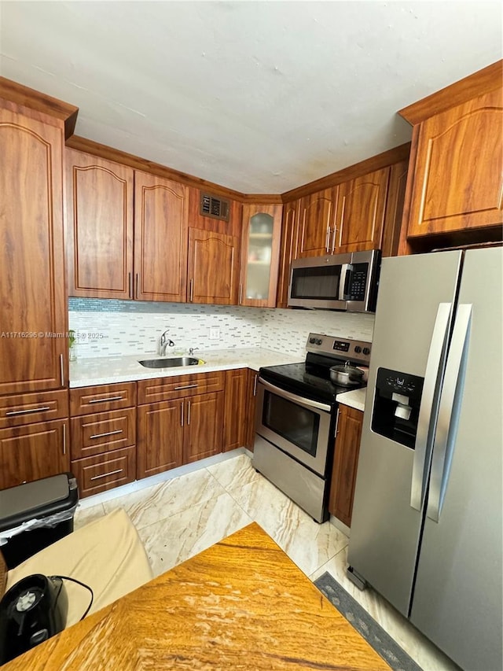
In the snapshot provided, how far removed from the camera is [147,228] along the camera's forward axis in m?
2.11

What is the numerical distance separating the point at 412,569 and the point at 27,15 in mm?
2608

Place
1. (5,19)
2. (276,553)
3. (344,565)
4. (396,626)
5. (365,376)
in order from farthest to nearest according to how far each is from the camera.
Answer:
(365,376)
(344,565)
(396,626)
(5,19)
(276,553)

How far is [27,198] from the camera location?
146 centimetres

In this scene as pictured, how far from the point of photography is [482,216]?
114 cm

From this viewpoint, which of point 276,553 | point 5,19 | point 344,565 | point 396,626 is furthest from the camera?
point 344,565

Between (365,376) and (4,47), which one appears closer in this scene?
(4,47)

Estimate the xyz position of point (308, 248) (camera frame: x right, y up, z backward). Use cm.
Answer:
(46, 70, -226)

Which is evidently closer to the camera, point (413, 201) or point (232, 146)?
point (413, 201)

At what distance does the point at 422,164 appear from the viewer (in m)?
1.31

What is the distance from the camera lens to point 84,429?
1820 mm

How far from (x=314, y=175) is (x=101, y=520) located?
7.82 ft

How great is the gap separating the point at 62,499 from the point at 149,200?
1.92m

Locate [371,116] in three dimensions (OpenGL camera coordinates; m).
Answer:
(0.59, 1.08, -1.39)

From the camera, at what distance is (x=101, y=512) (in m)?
1.92

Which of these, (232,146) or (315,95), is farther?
(232,146)

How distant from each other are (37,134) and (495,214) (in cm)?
216

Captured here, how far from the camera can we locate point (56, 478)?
4.54 ft

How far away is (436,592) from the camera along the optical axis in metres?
1.15

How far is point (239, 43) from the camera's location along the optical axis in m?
1.04

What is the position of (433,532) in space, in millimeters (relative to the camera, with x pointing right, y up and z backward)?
(740, -803, -1147)

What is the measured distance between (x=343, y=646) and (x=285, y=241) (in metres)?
2.39

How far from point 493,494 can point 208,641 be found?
102cm
